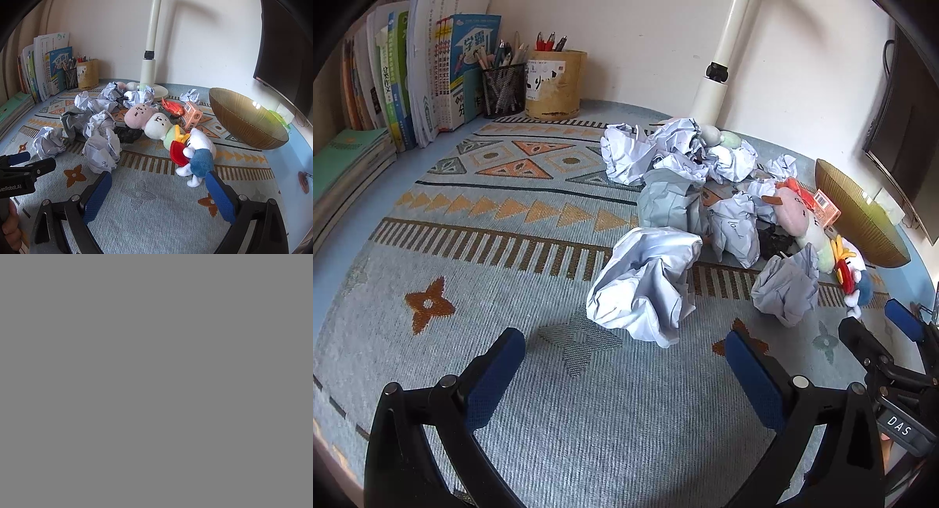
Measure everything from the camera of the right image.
Question: From the camera, how far is the point at (x=654, y=397)?
A) 10.8 cm
B) 3.5 cm
C) 19.1 cm
D) 6.2 cm
Answer: A)

Question: From the camera, how far is the cream lamp post seen at (x=712, y=90)?
A) 28.7 cm
B) 15.2 cm
Answer: A)

Question: Which is the more faraway one, the bench seen at (x=548, y=417) or the tan pen pot seen at (x=553, y=86)?
A) the tan pen pot
B) the bench
Answer: A)

Question: How far is it from the bench seen at (x=548, y=417) over to the point at (x=749, y=98)?
A) 38.5 cm
B) 107.8 cm
C) 54.2 cm
D) 76.4 cm
Answer: C)

Question: So which is further, the point at (x=749, y=384) or the point at (x=513, y=157)?
A) the point at (x=749, y=384)
B) the point at (x=513, y=157)
Answer: B)

Question: i need the depth for the point at (x=591, y=61)
A) 32.1 cm
B) 55.8 cm
Answer: A)

Question: For the point at (x=642, y=459) and the point at (x=749, y=98), which is farther from the camera?
A) the point at (x=749, y=98)
B) the point at (x=642, y=459)
Answer: A)

